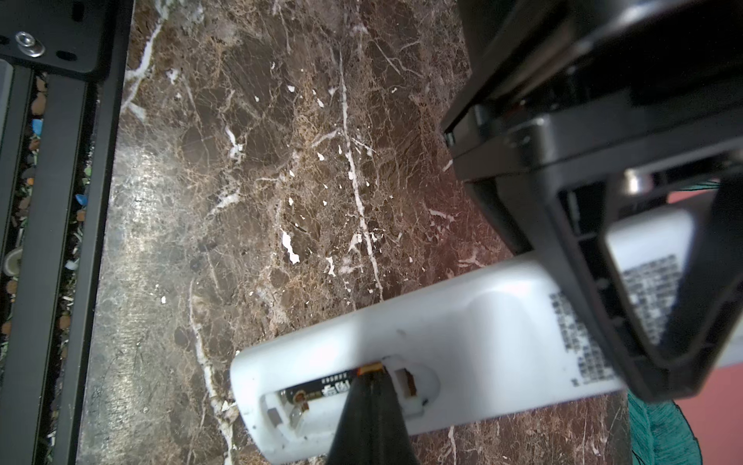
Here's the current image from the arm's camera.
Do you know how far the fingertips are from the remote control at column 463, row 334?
approximately 4.0cm
